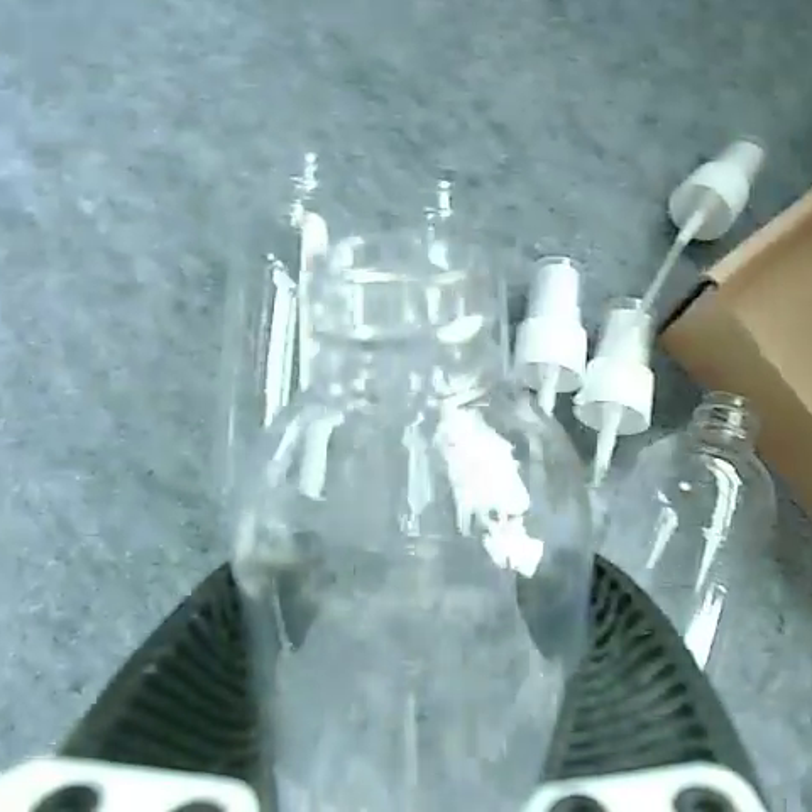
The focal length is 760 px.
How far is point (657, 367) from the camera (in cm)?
25.9
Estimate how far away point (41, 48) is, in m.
0.26
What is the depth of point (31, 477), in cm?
21.7
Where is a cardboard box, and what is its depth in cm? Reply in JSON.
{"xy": [809, 322], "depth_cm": 27.2}
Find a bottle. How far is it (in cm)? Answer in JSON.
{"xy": [692, 508], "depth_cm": 24.5}
